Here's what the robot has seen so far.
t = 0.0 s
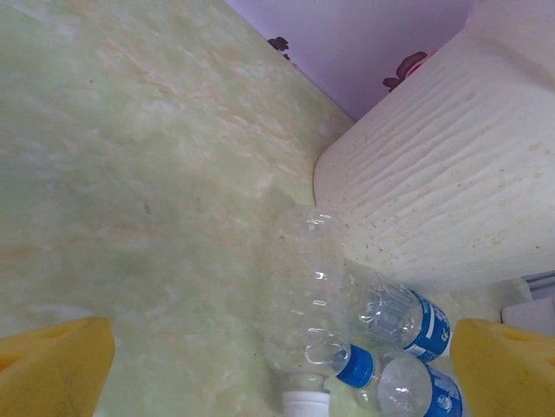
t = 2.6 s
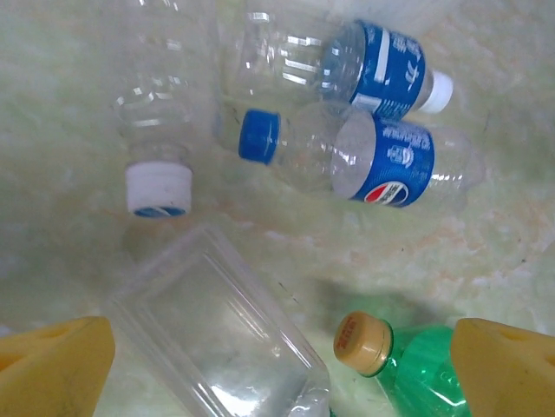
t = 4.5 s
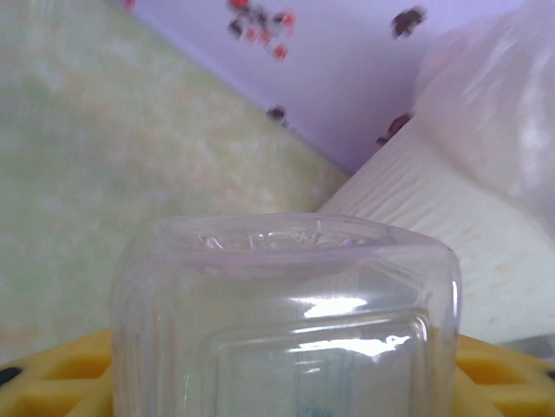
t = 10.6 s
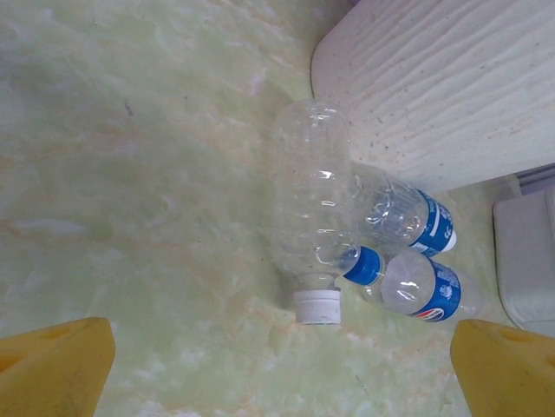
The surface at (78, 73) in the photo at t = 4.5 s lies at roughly 15.2in from the camera.
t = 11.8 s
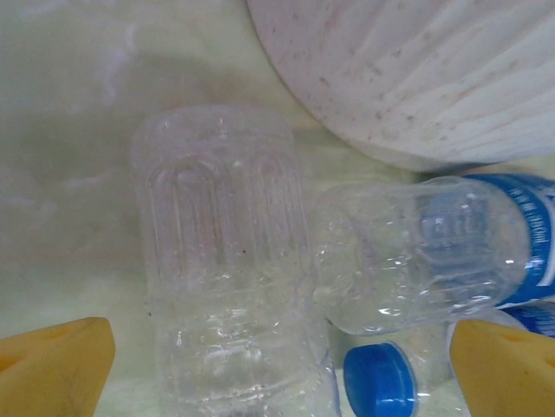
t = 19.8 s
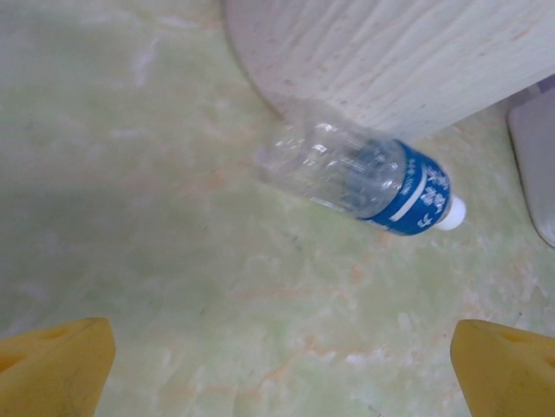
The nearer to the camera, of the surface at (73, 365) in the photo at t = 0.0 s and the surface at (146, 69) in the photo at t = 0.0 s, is the surface at (73, 365) in the photo at t = 0.0 s.
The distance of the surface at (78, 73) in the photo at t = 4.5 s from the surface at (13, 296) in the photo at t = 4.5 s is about 10.3in.
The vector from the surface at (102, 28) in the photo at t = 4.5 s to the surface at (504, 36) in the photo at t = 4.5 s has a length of 18.1in.
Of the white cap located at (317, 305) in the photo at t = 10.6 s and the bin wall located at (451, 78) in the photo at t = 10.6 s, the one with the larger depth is the bin wall.
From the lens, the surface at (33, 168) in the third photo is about 12.0in away.
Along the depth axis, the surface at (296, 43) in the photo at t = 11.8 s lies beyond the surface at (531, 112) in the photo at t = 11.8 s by 1.5in.
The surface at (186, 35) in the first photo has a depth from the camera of 14.7in.
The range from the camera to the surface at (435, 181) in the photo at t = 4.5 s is 10.5in.
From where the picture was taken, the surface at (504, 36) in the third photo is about 8.1in away.
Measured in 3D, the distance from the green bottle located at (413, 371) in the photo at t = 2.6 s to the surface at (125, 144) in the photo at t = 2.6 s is 8.0in.
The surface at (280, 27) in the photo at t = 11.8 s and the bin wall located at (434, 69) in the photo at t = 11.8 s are 3.0in apart.
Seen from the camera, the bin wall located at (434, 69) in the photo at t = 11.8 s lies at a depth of 4.4in.
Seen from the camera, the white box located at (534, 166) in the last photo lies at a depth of 17.5in.
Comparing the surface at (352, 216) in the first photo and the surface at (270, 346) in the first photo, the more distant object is the surface at (352, 216) in the first photo.
